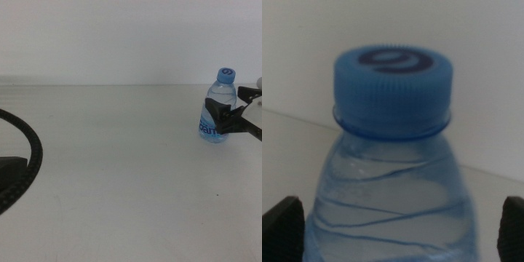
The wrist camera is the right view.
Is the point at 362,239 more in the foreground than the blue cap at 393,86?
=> Yes
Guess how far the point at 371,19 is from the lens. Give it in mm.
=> 299 millimetres
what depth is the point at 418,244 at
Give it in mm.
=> 248 millimetres
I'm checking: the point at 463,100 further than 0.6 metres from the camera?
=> No
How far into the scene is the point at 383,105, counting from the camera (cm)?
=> 34.4 centimetres
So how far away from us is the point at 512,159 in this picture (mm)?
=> 304 millimetres
